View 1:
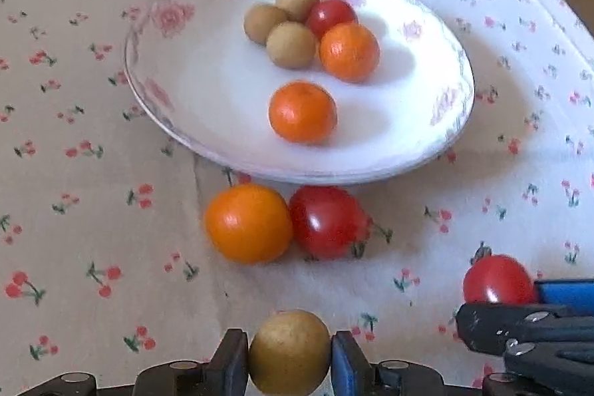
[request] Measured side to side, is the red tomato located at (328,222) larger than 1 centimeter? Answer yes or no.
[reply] yes
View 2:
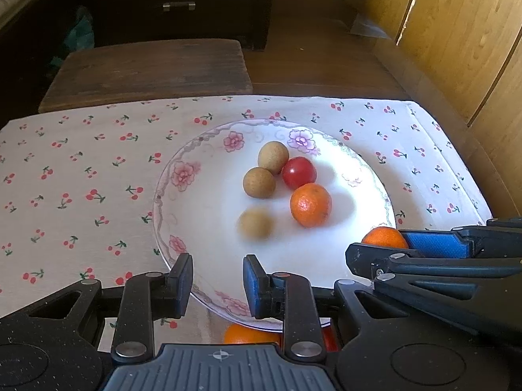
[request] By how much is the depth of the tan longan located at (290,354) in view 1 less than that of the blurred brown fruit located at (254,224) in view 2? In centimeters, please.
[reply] 7.6 centimeters
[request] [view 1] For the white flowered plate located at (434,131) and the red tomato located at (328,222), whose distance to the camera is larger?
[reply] the white flowered plate
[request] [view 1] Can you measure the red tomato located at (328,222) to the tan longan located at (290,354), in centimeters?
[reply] ~7.4 centimeters
